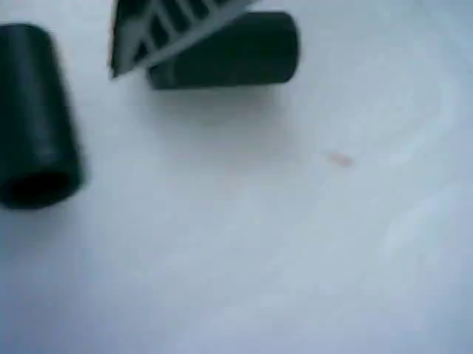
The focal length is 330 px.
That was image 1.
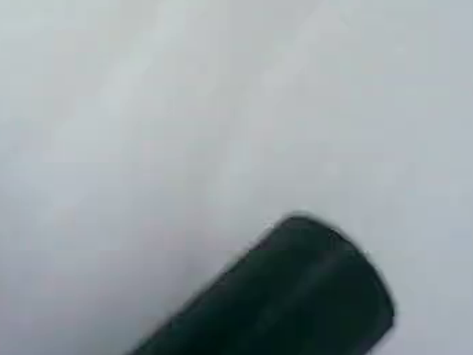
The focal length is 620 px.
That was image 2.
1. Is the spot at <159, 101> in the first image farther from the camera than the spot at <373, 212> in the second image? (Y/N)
N
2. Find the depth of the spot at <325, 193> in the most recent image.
approx. 20.5 cm
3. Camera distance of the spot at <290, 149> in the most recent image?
approx. 19.9 cm
